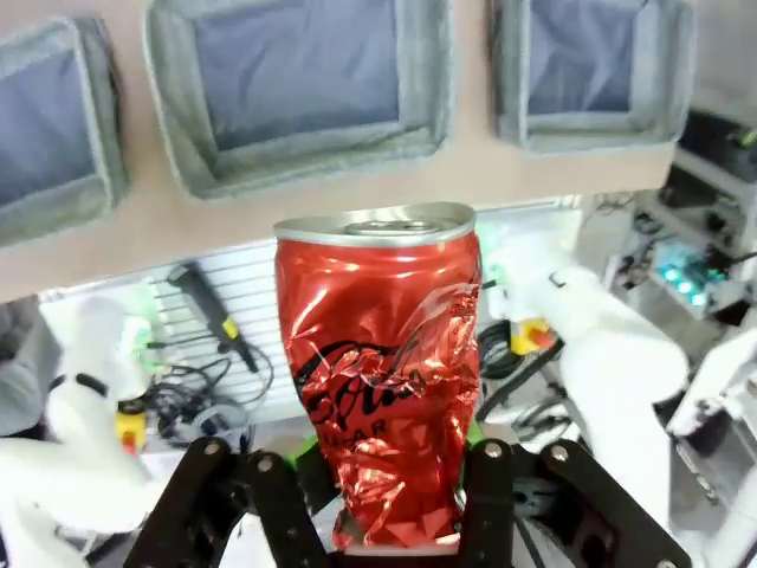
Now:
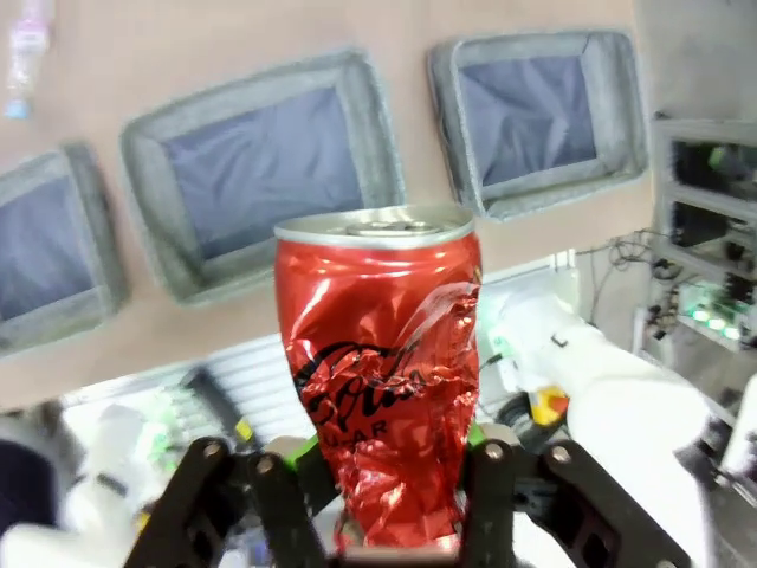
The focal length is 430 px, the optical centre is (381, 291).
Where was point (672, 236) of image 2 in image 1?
[661, 194]
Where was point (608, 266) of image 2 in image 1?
[592, 209]
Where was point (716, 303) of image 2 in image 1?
[688, 267]
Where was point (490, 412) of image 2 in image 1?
hidden
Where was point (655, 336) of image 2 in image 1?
[625, 286]
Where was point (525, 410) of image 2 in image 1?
[504, 337]
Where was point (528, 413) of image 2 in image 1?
[506, 341]
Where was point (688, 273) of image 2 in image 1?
[667, 233]
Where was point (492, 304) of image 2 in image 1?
[493, 231]
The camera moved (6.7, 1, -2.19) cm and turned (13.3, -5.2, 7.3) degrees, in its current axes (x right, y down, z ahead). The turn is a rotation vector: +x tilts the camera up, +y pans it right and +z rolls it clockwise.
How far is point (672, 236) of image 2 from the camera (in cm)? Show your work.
In image 1: (661, 194)
Lens distortion: too large to triangulate
Depth by eye ≈ 160.4 cm
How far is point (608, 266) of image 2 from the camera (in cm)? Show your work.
In image 1: (592, 209)
Lens distortion: too large to triangulate
Depth by eye ≈ 178.4 cm
